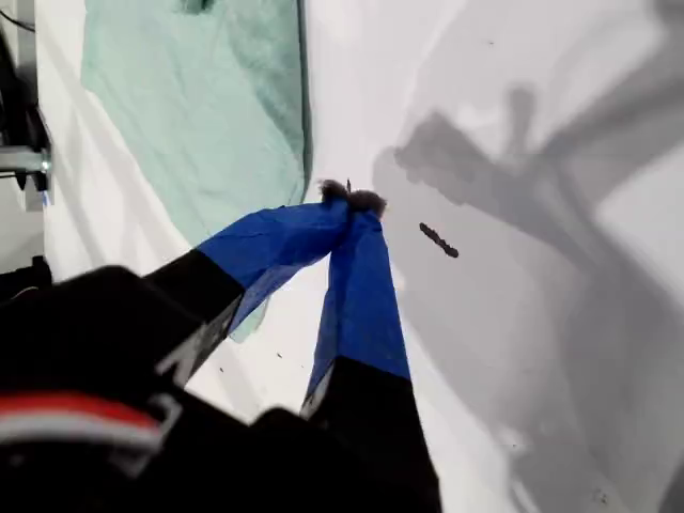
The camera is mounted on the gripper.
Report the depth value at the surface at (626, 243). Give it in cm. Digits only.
14.4

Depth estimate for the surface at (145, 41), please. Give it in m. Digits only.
0.300

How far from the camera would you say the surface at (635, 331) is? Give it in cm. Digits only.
14.8

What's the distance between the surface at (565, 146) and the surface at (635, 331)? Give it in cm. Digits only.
5.5

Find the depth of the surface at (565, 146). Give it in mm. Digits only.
150

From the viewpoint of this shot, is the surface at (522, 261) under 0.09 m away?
nope

